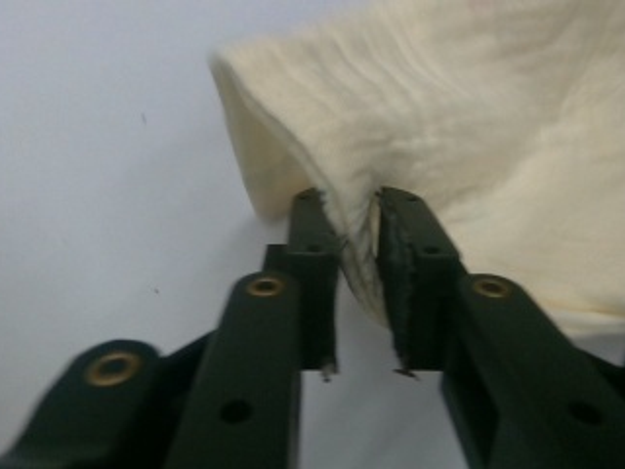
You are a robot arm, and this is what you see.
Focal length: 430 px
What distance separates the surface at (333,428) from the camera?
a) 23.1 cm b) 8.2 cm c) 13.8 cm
c
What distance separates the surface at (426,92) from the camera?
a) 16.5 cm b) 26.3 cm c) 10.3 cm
a
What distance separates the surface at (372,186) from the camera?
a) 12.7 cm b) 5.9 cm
a
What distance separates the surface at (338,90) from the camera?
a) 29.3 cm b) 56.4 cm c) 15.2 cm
c
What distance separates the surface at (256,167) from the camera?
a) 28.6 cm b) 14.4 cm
b
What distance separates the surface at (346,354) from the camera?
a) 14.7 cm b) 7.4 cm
a
